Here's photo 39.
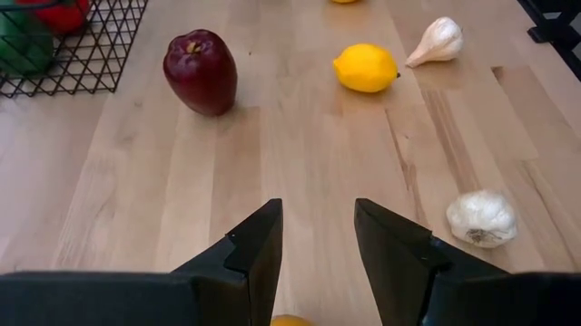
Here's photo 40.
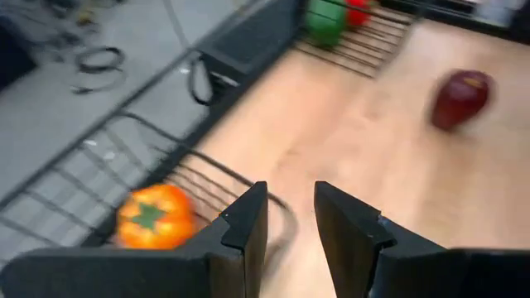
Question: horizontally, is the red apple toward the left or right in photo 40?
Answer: right

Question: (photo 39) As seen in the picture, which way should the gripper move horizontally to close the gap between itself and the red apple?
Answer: left

